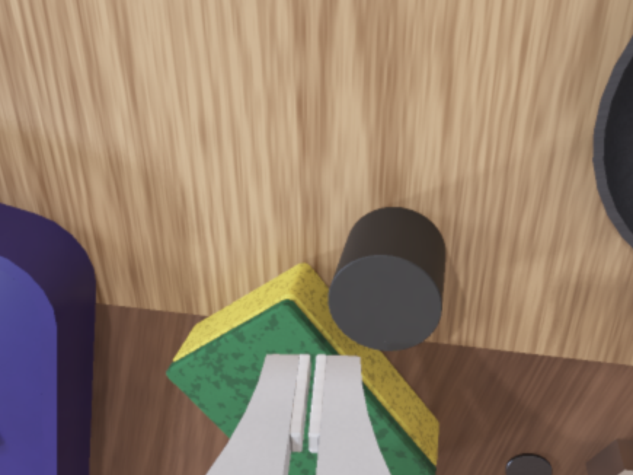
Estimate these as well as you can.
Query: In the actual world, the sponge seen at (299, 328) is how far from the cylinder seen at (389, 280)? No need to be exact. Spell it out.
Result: Four centimetres.
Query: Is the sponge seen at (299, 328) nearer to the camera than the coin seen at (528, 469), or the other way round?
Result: The sponge.
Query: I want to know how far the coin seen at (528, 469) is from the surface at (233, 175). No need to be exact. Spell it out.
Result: Seventeen centimetres.
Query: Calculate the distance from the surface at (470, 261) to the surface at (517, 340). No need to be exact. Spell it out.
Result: Four centimetres.
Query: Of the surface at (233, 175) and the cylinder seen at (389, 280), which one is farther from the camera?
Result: The surface at (233, 175).
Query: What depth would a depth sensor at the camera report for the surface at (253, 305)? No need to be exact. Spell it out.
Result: Twenty-four centimetres.
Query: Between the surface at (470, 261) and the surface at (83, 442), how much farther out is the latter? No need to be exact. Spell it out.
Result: Eight centimetres.
